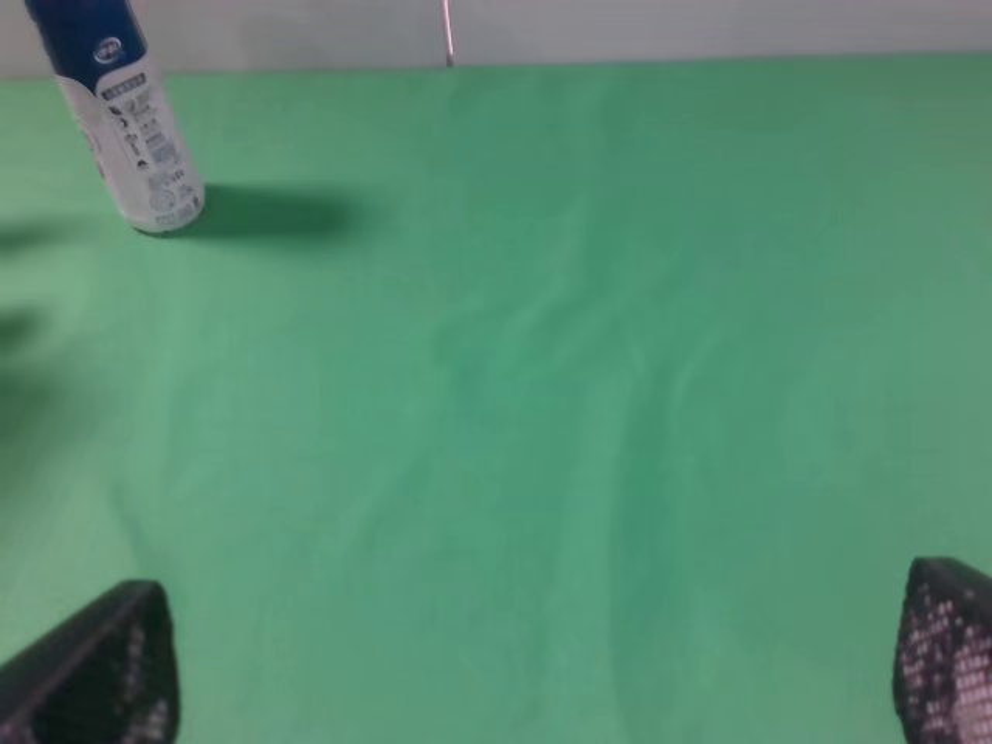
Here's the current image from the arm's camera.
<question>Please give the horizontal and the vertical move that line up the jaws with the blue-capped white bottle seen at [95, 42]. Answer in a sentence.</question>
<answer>Slide 196mm to the left and 49mm up.</answer>
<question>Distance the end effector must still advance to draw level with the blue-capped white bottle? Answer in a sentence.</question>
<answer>The blue-capped white bottle is 386mm ahead.</answer>
